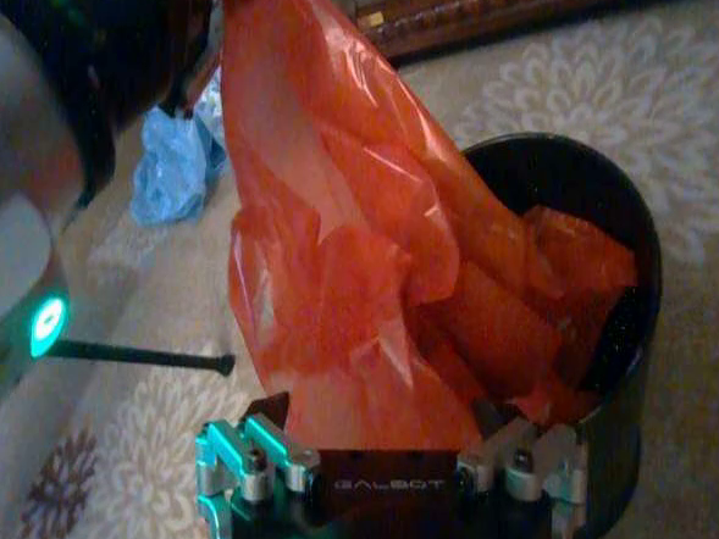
- How far back from the spot at [697, 66] is the spot at [631, 7] along the optical axis? Answer in a sentence.
- Subtracting the depth of the spot at [697, 66] from that of the spot at [631, 7] gives 10.5 cm.
- camera to the spot at [79, 423] distance pls
Answer in a sentence.
- The camera sees the spot at [79, 423] at a depth of 88.6 cm.
- What's the depth to the spot at [149, 198]? Answer in a sentence.
- The spot at [149, 198] lies at roughly 109.5 cm from the camera.
- Give the depth of the spot at [530, 109] relative to the camera. Answer in a sentence.
- The z-distance from the camera to the spot at [530, 109] is 72.4 cm.
- Need depth of the spot at [610, 55] from the camera. Answer in a sentence.
- From the viewpoint of this photo, the spot at [610, 55] is 69.4 cm away.
- Guess how far the spot at [663, 43] is from the lens. Answer in a sentence.
- Along the camera's viewing axis, the spot at [663, 43] is 65.6 cm out.
